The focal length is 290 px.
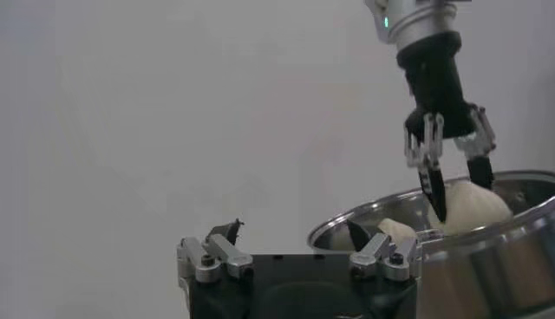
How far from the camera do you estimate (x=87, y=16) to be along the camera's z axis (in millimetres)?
599

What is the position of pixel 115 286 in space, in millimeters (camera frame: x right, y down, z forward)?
(-346, 267, 599)

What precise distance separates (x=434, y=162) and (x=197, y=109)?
501mm

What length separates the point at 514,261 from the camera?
0.724 feet

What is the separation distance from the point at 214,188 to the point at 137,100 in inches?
9.96

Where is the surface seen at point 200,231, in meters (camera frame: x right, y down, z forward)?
(-0.171, 0.156, 0.624)

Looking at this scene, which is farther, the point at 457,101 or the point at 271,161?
the point at 271,161

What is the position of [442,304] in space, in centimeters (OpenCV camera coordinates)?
(13.3, 11.7, 23.0)

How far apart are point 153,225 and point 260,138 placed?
0.30m

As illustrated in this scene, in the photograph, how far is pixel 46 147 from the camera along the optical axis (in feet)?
1.92

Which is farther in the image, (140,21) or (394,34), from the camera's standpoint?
(140,21)

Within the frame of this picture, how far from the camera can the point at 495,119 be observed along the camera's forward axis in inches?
28.76

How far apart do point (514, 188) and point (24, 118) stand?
86.5 centimetres

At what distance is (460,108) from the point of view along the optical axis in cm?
28.4

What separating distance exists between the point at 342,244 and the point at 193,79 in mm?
464

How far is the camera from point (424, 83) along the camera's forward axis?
0.947ft

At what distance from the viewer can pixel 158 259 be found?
611 millimetres

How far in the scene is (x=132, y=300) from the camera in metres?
0.60

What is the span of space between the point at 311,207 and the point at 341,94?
0.27 m

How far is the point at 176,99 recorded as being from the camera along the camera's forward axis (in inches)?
24.59

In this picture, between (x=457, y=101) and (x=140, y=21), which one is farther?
(x=140, y=21)
